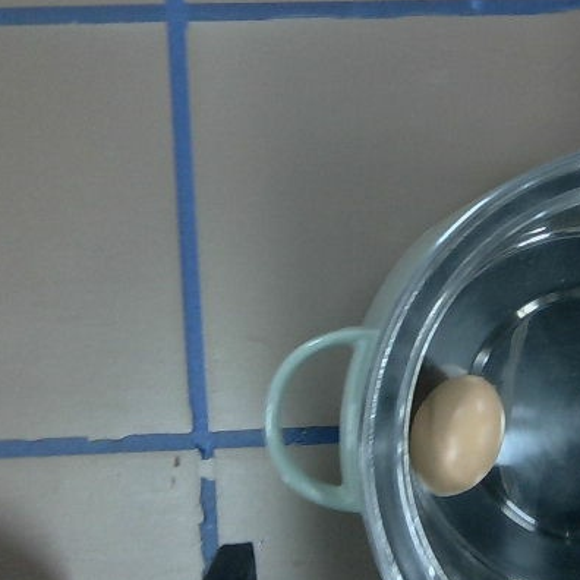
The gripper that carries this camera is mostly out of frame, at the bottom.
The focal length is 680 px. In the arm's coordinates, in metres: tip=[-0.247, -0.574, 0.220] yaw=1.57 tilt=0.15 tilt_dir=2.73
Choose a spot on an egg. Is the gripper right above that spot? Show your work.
Egg: pixel (457, 426)
Going straight down, the gripper lands at: (411, 476)
Offset right in the image ≈ 0.025 m
Offset up in the image ≈ 0.012 m
Image right, in the arm's axes = (cos(yaw), sin(yaw)) = (cos(1.57), sin(1.57)) = (0.001, 1.000)
Image up, in the arm's axes = (-sin(yaw), cos(yaw)) = (-1.000, 0.001)
Move = offset right * image right + offset up * image up = 0.025 * (0.001, 1.000) + 0.012 * (-1.000, 0.001) = (-0.012, 0.025) m
Target = tip + move = (-0.247, -0.574) + (-0.012, 0.025) = (-0.259, -0.549) m
Distance to move = sqrt((-0.012)^2 + 0.025^2) = 0.028 m
Lined up (within 0.02 m)? 0.028 >= 0.02, so no
